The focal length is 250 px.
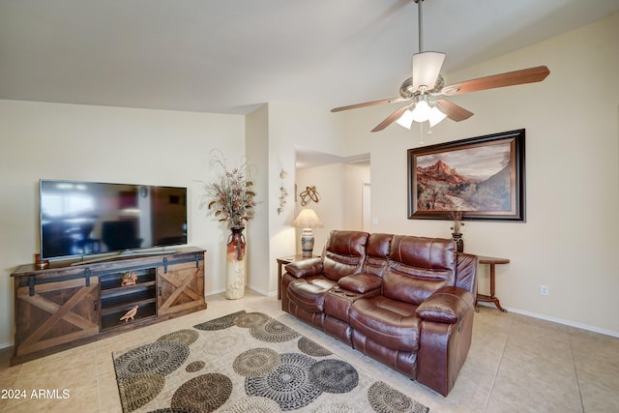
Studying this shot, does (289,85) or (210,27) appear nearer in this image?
(210,27)

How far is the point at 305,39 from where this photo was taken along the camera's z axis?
240 centimetres

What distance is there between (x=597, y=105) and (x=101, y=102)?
564cm

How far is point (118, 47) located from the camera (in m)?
2.16

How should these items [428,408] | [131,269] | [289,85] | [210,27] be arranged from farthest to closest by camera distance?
[289,85]
[131,269]
[210,27]
[428,408]

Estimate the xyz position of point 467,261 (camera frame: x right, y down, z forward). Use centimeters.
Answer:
(153, 53, 242)

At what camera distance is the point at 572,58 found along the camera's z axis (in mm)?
2844

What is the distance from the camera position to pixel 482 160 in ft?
11.2

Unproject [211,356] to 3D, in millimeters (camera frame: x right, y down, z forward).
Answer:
(-913, 1395, 2324)

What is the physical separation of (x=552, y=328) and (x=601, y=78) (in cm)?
278

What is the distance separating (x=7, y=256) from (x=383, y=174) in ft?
16.2

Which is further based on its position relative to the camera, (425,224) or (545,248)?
(425,224)

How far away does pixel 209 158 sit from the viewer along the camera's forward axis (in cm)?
395

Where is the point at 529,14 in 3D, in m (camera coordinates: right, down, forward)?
(2.13, -1.87, 2.42)

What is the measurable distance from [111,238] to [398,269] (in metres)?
3.31

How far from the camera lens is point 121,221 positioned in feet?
9.74

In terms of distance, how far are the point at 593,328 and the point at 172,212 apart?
5150 mm

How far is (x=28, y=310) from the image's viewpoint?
231 centimetres

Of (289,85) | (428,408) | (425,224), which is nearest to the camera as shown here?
(428,408)

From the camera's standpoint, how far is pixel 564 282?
9.53 feet

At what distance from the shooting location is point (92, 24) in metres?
1.89

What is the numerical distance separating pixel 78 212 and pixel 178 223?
1.03 m

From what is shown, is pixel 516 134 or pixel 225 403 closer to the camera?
pixel 225 403
